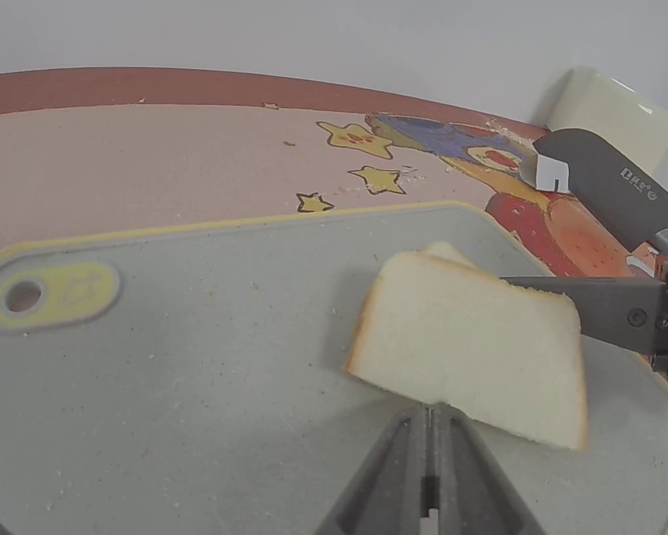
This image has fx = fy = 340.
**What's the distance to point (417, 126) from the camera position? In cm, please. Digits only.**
32.8

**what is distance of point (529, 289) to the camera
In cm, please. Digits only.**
10.3

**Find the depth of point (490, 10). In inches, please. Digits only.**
14.0

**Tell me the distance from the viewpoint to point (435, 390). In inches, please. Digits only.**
3.5

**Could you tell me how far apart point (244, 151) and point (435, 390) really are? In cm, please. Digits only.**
17.3

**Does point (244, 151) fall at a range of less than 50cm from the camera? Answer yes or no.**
yes

